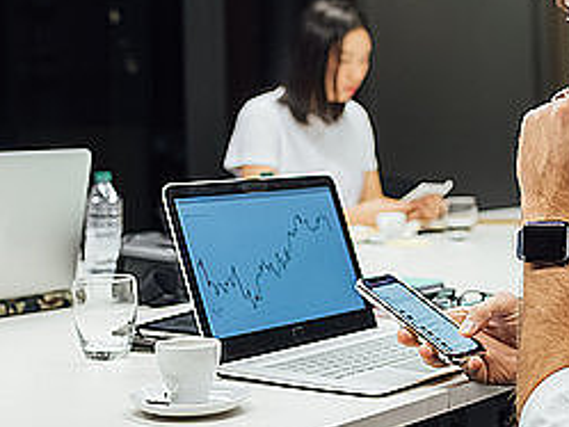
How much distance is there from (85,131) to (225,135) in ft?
2.46

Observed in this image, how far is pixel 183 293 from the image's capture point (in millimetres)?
2309

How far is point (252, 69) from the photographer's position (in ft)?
18.5

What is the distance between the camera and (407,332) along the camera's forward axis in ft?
5.71

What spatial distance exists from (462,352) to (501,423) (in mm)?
451

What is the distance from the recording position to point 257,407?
1.49 metres

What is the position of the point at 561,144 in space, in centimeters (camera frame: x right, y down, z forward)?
(33, -8, 144)

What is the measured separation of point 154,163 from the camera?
5.33m

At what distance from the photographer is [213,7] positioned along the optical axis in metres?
5.53

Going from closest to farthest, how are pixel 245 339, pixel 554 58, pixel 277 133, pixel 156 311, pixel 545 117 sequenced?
pixel 545 117 → pixel 245 339 → pixel 156 311 → pixel 277 133 → pixel 554 58

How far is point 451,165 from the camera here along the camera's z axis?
6.35m

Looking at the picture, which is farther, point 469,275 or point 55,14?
point 55,14

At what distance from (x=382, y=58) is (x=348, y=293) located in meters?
4.63

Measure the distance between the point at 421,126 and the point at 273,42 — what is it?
119 cm

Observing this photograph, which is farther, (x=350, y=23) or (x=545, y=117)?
(x=350, y=23)

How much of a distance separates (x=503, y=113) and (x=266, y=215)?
4.46 meters

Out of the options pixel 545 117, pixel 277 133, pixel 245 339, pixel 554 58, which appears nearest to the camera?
pixel 545 117

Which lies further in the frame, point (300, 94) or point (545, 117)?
point (300, 94)

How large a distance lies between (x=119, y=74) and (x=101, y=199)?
7.37ft

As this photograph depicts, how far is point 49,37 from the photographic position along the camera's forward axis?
4898 mm

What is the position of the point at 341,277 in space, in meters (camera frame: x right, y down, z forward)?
(0.09, 0.10, 1.98)

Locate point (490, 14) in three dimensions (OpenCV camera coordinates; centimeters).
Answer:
(108, -104, 621)

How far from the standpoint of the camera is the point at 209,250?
5.85 feet
